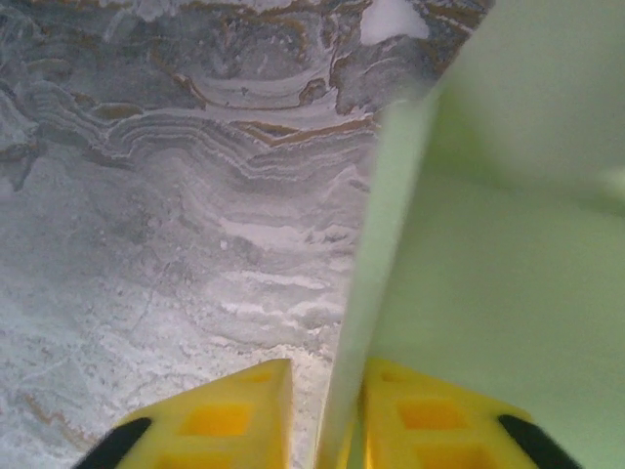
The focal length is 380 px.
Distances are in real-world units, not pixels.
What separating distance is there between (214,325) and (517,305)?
3.68 inches

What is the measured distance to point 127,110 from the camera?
126mm

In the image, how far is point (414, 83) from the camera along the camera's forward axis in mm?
120

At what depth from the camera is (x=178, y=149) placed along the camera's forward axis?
4.90 inches

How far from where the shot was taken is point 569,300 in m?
0.11

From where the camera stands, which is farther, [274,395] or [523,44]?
[523,44]

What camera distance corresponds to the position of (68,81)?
0.13 metres

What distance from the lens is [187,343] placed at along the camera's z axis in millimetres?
123

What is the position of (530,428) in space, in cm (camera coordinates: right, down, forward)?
(3.3, 3.0, 5.9)

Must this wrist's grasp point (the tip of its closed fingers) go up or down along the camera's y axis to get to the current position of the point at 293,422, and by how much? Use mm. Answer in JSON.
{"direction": "down", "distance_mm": 24}

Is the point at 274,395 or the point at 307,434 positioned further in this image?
the point at 307,434

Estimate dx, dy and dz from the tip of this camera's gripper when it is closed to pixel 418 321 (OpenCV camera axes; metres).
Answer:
(0.029, -0.009, 0.023)

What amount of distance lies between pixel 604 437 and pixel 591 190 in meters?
0.07

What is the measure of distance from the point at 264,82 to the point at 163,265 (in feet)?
0.22

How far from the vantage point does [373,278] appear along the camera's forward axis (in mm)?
118

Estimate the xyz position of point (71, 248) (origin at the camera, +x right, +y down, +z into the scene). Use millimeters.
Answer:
(-81, 4, 126)

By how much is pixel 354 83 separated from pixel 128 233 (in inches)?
3.44

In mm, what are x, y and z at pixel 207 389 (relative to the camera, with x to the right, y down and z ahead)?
(-21, 30, 74)

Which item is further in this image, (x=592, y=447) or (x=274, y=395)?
(x=592, y=447)

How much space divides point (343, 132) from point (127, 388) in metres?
0.11

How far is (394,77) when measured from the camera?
0.397ft

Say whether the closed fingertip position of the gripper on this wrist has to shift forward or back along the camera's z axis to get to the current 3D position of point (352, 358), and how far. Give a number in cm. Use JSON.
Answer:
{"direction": "forward", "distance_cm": 2.6}

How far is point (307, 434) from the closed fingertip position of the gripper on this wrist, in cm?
3.8

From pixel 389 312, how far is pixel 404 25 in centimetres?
9.0

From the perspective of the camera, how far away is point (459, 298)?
0.12 metres
